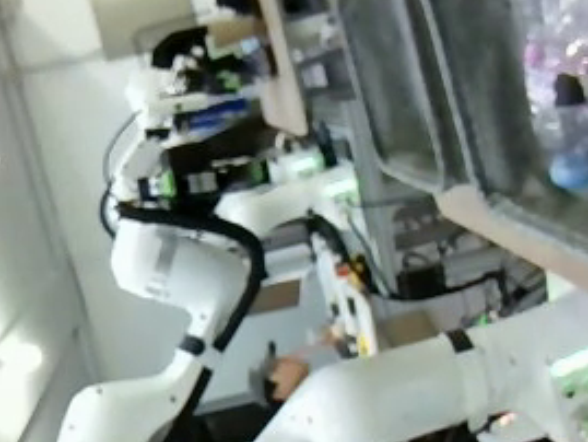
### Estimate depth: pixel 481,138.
25.5 inches

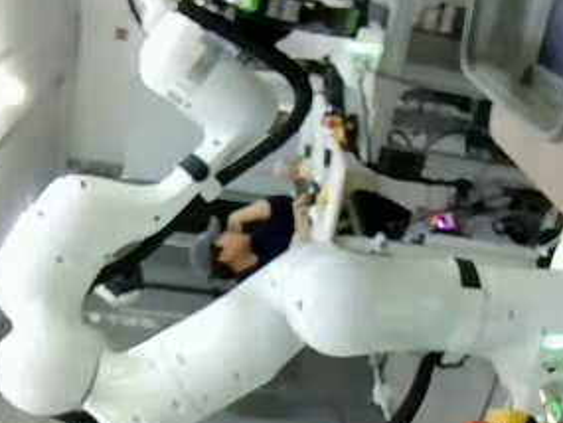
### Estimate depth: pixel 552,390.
32.0 inches

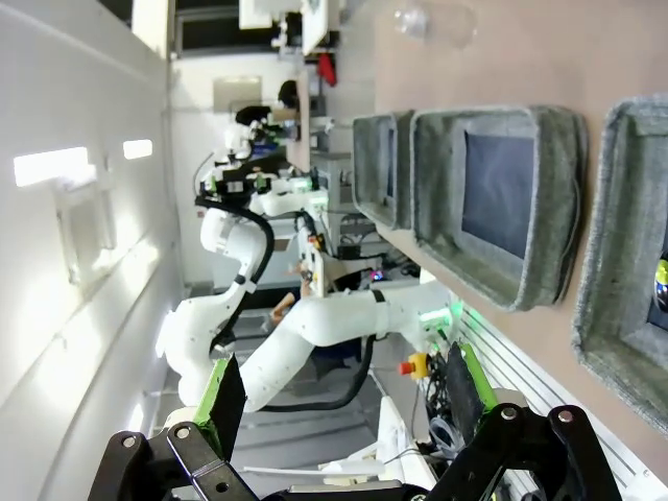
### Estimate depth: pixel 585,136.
12.7 inches

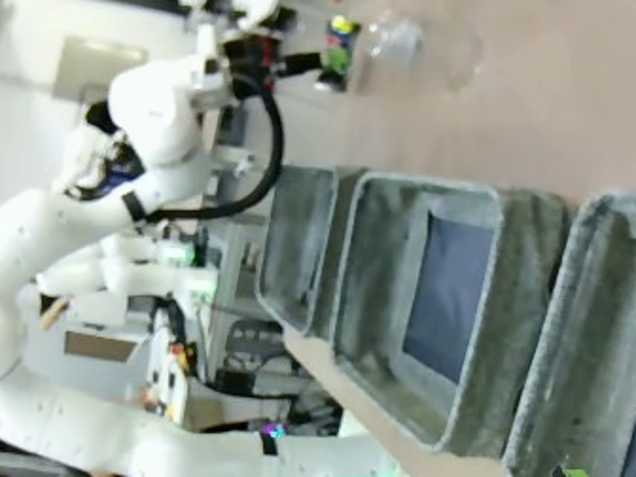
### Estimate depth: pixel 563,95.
22.9 inches

